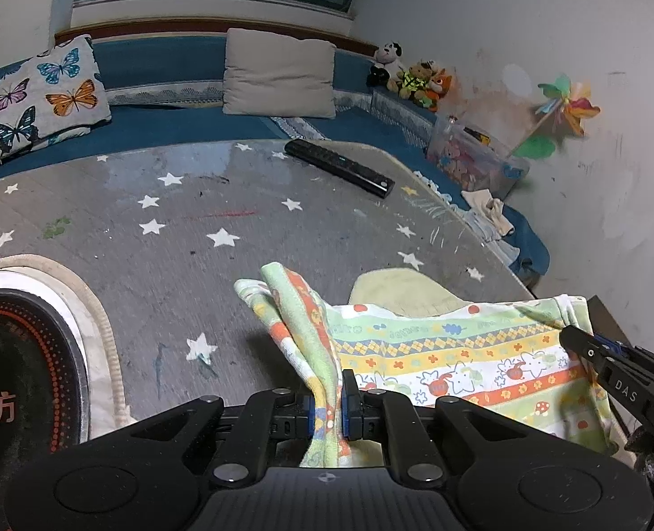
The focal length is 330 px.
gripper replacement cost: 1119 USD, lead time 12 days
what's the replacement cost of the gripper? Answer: 1119 USD
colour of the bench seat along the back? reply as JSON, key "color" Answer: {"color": "blue"}
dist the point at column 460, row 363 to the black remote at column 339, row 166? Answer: They're about 12.3 in apart.
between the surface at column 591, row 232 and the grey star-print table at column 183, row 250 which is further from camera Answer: Farther: the surface at column 591, row 232
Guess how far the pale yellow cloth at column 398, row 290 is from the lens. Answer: Around 11.2 in.
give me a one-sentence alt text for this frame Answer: A black gripper reaches over a star-print table with a patterned cloth on it, in front of a blue corner bench.
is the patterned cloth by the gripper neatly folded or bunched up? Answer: bunched up
